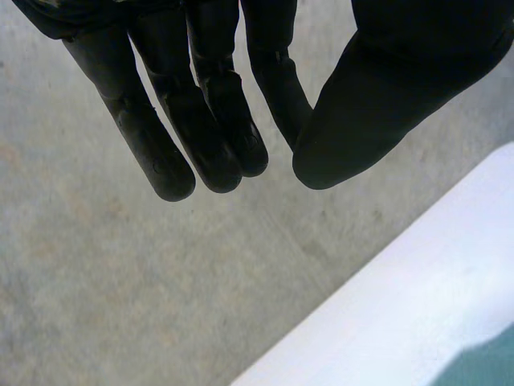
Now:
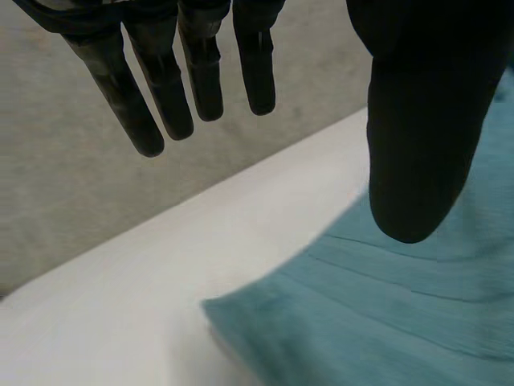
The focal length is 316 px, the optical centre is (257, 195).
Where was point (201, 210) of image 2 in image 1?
[304, 358]
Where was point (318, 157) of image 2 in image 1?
[427, 266]
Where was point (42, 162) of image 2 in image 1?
[125, 330]
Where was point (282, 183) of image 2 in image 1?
[397, 311]
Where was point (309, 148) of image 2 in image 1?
[407, 253]
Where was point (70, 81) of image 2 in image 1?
[146, 240]
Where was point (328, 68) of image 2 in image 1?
[398, 160]
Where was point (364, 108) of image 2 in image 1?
[448, 190]
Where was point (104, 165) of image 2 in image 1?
[187, 320]
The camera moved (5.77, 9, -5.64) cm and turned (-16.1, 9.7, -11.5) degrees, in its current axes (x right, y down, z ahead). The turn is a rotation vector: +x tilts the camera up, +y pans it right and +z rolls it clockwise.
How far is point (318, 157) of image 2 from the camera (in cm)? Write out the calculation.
Match in image 1: (427, 266)
Lens distortion: small
Without the rotation = (427, 266) rotated by (16.1, -9.7, 11.5) degrees = (352, 199)
Disparity in y = 199 − 157 = 42 px
Pixels from centre = 199 − 195 = 4 px
Depth = (focal length × move down − pixels from centre × move ahead) ÷ disparity = (316 × 9 − 4 × (-5.64)) ÷ 42 = (2844 − (-22.56)) ÷ 42 = 2866.56 ÷ 42 = 68.3 cm
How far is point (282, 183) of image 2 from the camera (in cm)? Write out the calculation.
Match in image 1: (397, 311)
Lens distortion: small
Without the rotation = (397, 311) rotated by (16.1, -9.7, 11.5) degrees = (316, 232)
Disparity in y = 232 − 183 = 49 px
Pixels from centre = 232 − 195 = 37 px
Depth = (focal length × move down − pixels from centre × move ahead) ÷ disparity = (316 × 9 − 37 × (-5.64)) ÷ 49 = (2844 − (-208.68)) ÷ 49 = 3052.68 ÷ 49 = 62.3 cm
